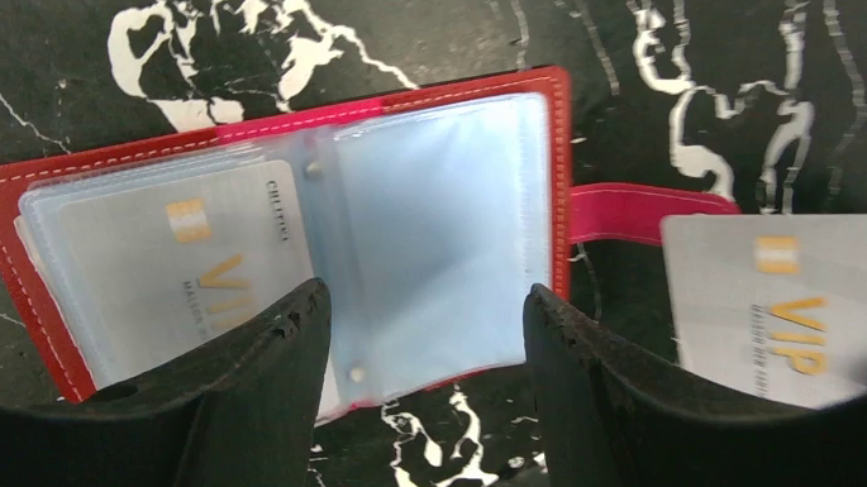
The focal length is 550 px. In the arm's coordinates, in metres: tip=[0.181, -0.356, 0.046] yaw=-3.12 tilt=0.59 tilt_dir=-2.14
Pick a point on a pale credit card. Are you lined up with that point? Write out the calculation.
Pale credit card: pixel (799, 287)
Going straight down, the gripper lands at: (406, 266)
Offset right in the image ≈ 0.084 m
Offset up in the image ≈ 0.007 m, ignoring height (the point only appears below the landing spot because of the viewpoint)
Image right, in the arm's axes = (cos(yaw), sin(yaw)) = (cos(-3.12), sin(-3.12)) = (-1.000, -0.022)
Image up, in the arm's axes = (-sin(yaw), cos(yaw)) = (0.022, -1.000)
Move = offset right × image right + offset up × image up = 0.084 × (-1.000, -0.022) + 0.007 × (0.022, -1.000) = (-0.084, -0.009) m
Target = tip + move = (0.181, -0.356) + (-0.084, -0.009) = (0.097, -0.365) m
Distance to move = √((-0.084)² + (-0.009)²) = 0.084 m
Lined up (within 0.02 m)? 0.084 ≥ 0.02, so no
